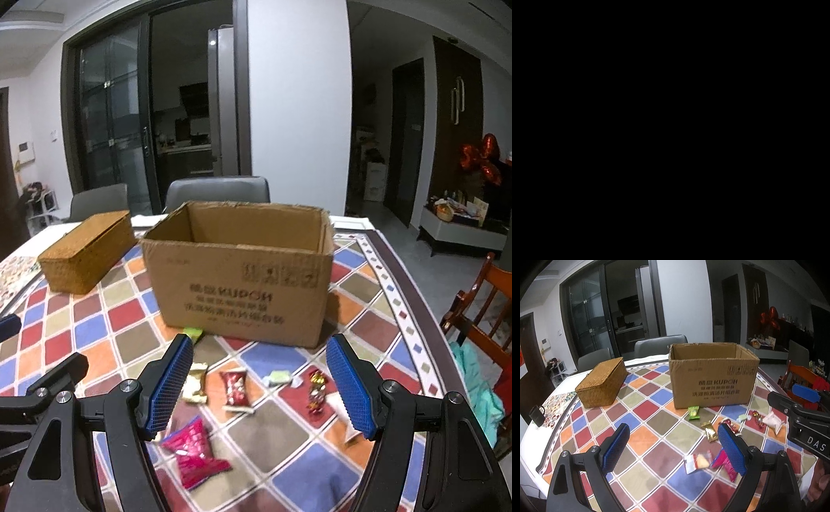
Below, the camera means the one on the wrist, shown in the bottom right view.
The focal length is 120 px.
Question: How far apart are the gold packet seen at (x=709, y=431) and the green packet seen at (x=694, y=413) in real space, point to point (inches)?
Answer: About 2.6 in, straight-line.

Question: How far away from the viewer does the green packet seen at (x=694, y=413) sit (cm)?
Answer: Roughly 30.7 cm.

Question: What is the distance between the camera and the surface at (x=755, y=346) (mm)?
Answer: Roughly 1765 mm from the viewpoint.

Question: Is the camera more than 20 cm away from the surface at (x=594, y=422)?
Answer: yep

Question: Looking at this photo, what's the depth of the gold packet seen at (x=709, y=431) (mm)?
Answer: 262 mm or so.

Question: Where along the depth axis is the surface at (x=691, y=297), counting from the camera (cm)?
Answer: Maybe 106.7 cm.

